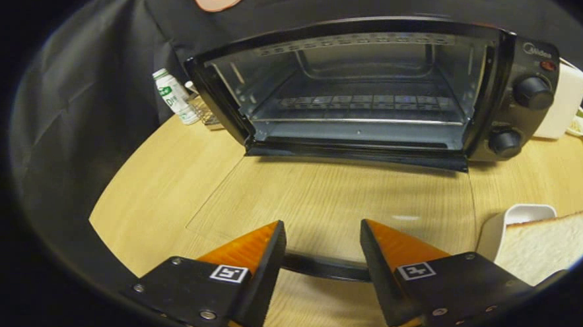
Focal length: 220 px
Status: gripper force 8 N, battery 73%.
Q1. How far is pixel 230,258 from me, looking through this camera in centimetres? A rough figure will do. Number only.
A1. 10

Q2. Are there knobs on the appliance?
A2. Yes, on its right side.

Q3. Nearer to camera: pixel 216,95, or pixel 348,234?
A3. pixel 348,234

Q4. Depth check: which is nearer the camera, the green label at pixel 165,89 or pixel 494,157?
A4. pixel 494,157

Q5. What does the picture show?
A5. A two-fingered gripper with orange pads faces a black toaster oven on a light wooden table, with a white bottle to the left and bread to the right.

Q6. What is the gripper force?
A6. The gripper force is 8 N.

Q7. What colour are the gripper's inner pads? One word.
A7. Orange.

